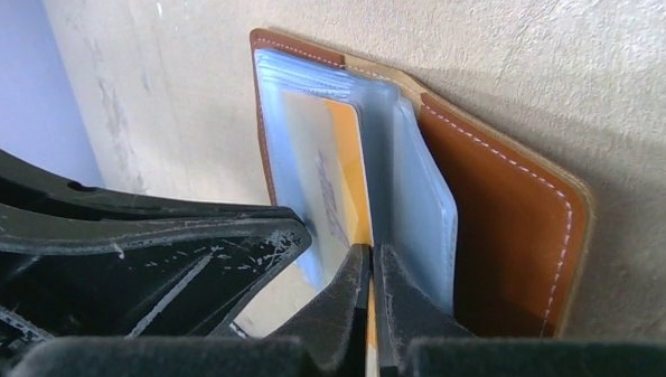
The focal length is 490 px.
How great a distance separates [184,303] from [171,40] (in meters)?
0.17

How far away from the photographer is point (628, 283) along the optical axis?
10.2cm

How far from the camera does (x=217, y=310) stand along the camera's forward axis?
18.1cm

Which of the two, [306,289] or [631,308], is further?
[306,289]

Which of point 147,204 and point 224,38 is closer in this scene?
point 147,204

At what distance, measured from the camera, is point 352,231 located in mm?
162

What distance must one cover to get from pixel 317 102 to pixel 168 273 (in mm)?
76

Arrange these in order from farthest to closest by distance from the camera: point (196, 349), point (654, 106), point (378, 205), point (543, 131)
point (378, 205)
point (543, 131)
point (654, 106)
point (196, 349)

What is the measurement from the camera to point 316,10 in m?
0.17

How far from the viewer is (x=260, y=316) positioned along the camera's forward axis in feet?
1.06

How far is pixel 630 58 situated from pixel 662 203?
0.096ft

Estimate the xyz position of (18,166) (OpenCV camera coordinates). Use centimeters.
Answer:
(-10.7, -0.7, 17.5)

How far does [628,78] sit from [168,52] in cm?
26.9

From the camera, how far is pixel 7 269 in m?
0.15

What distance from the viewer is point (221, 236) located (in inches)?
6.73

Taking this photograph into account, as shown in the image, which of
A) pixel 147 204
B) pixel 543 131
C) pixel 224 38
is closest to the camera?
pixel 543 131

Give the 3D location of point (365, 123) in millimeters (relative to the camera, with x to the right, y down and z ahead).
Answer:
(10, -19, 145)

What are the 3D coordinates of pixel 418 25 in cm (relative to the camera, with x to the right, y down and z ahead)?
(2.3, -4.4, 13.1)

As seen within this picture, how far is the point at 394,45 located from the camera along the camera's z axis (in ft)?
0.46

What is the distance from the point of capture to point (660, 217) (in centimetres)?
9.2

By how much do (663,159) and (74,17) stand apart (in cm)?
52.9

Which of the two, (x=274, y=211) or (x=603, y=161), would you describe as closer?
(x=603, y=161)

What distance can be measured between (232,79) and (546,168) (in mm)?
171
